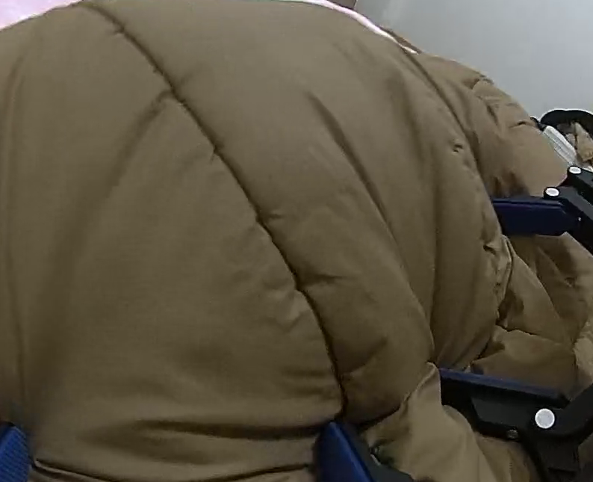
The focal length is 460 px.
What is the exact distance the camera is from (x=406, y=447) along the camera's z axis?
0.11 meters

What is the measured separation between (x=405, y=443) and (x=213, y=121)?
0.301 ft

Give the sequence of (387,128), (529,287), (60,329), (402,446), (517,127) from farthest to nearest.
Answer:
(517,127)
(529,287)
(387,128)
(402,446)
(60,329)

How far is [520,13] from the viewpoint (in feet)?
6.18

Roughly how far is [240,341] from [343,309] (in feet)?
0.08

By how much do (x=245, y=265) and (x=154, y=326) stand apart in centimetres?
2.3

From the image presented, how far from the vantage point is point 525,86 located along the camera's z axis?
2011mm

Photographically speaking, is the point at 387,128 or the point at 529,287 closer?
the point at 387,128

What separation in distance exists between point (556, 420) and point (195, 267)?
0.12m

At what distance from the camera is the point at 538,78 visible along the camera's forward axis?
6.347ft

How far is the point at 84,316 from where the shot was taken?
89 millimetres

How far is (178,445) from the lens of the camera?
0.283 ft

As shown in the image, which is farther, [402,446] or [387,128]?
[387,128]

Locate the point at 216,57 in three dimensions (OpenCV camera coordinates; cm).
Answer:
(-1.8, -4.7, 11.1)

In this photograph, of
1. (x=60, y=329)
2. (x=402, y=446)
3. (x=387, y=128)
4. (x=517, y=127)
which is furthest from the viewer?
(x=517, y=127)

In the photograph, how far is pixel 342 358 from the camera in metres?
0.11

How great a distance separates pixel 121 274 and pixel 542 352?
0.15 m

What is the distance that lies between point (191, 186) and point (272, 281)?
0.088ft

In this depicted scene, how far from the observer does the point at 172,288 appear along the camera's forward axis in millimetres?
94

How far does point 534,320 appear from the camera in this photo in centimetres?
18.0

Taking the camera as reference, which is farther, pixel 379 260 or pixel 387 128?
pixel 387 128

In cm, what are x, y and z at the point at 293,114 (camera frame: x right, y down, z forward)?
(0.0, -3.1, 11.2)

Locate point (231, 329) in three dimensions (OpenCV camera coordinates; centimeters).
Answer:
(-1.3, 1.9, 9.5)
